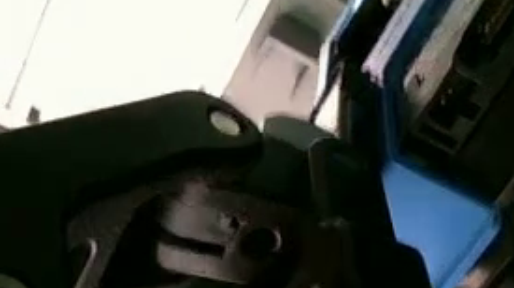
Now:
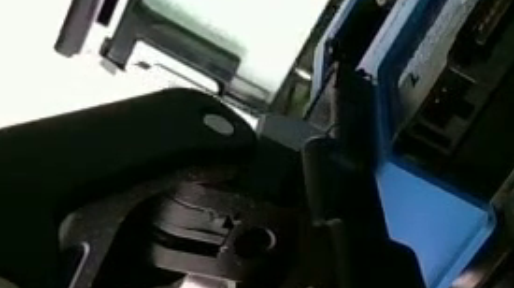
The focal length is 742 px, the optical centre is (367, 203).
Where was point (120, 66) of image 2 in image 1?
out of view
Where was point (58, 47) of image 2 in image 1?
out of view
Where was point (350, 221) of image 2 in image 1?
on the gripper
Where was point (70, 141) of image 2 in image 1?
on the gripper
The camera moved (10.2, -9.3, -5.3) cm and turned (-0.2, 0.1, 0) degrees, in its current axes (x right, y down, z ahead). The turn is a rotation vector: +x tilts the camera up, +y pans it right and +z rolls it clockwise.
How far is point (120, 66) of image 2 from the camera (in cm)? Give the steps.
Match in image 1: out of view, so can't triangulate
Depth by eye: about 34.6 cm
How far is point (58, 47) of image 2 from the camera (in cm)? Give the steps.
Match in image 1: out of view, so can't triangulate
Depth by eye: about 34.1 cm
